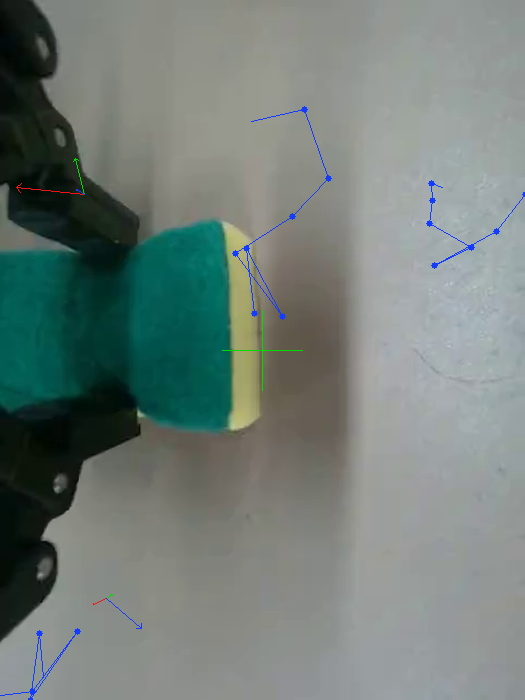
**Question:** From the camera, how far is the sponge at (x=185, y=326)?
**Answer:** About 5 inches.

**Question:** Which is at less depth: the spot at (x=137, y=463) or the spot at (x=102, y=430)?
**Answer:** The spot at (x=102, y=430).

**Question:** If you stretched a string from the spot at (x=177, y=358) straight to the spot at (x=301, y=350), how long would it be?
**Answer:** About 2 inches.

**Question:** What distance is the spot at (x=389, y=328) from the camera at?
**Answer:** About 6 inches.

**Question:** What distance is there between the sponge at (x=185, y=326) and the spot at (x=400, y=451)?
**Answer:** About 3 inches.

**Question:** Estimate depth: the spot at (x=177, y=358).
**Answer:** About 5 inches.

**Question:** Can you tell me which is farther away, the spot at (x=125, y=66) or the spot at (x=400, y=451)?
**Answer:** The spot at (x=125, y=66).

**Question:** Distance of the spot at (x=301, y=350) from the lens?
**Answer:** About 6 inches.

